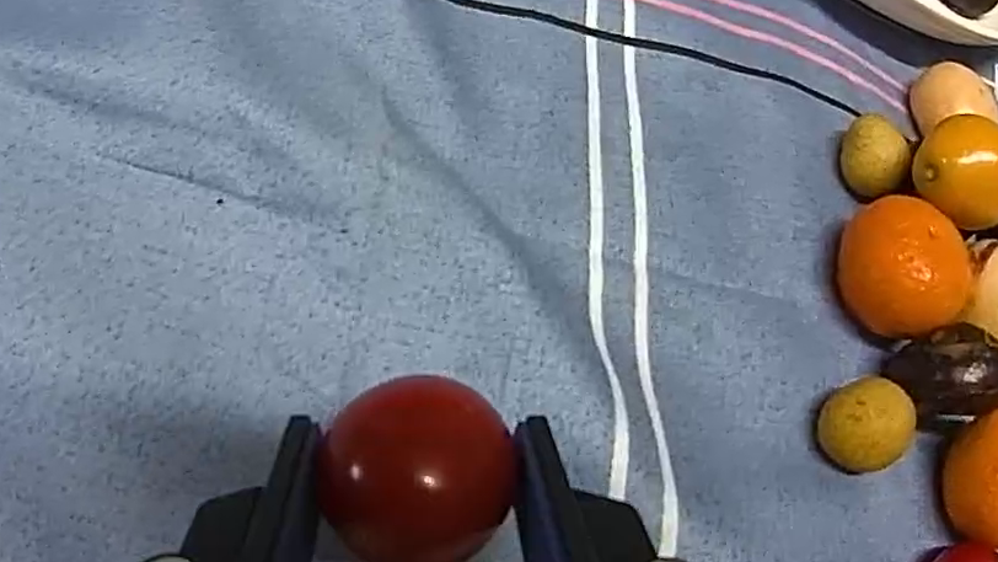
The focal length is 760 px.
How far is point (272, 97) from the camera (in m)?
0.189
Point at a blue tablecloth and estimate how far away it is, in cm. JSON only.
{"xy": [170, 153], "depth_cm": 17.8}
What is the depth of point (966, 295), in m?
0.185
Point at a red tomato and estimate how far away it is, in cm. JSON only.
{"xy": [416, 472], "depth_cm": 10.4}
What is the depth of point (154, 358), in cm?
15.8
